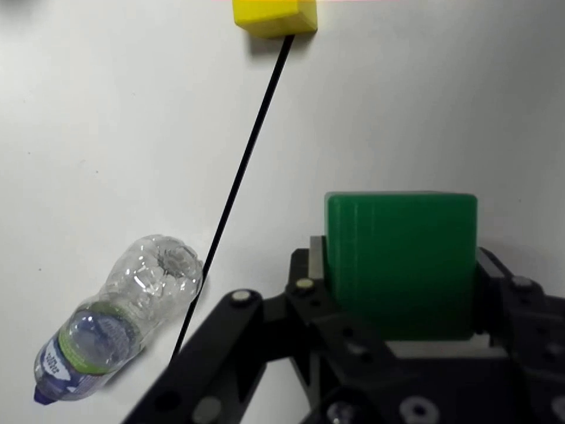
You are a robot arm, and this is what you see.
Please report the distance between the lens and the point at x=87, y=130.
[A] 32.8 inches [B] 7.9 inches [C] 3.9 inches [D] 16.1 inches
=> [D]
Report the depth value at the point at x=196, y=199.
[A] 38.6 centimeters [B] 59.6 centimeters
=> [A]
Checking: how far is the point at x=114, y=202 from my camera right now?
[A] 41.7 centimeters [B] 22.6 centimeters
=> [A]
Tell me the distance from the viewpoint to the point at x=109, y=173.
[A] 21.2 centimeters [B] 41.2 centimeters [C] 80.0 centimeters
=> [B]
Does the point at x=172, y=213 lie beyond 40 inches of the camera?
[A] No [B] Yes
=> [A]
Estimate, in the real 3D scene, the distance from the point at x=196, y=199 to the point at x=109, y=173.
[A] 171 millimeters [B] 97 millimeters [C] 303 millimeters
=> [B]
